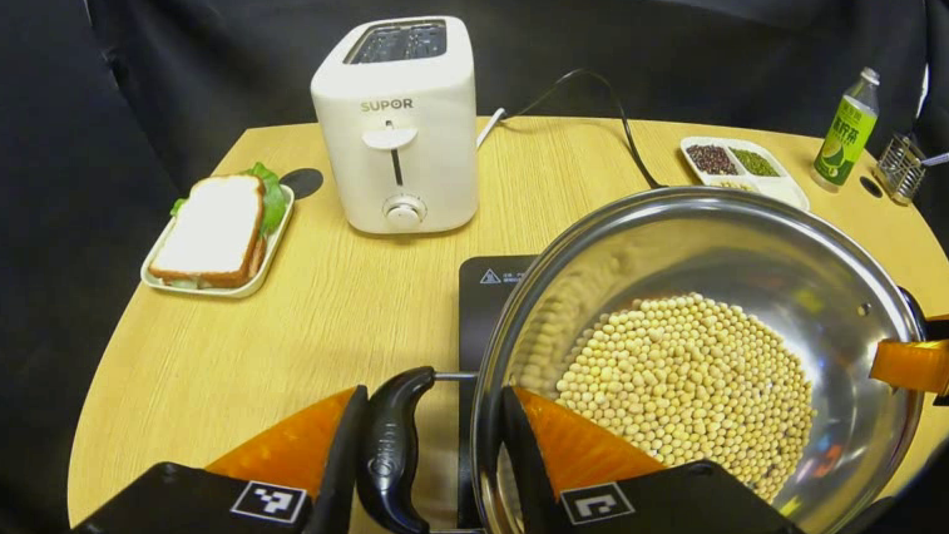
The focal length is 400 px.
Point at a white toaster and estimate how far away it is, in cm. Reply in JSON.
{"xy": [391, 83], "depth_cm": 24.4}
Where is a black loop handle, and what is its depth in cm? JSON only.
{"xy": [385, 471], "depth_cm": 10.0}
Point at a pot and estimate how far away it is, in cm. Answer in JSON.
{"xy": [720, 243], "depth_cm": 19.9}
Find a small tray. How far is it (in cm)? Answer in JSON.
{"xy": [157, 283], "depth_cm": 27.9}
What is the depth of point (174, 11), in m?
0.394
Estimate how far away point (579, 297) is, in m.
0.194
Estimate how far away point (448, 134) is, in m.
0.274
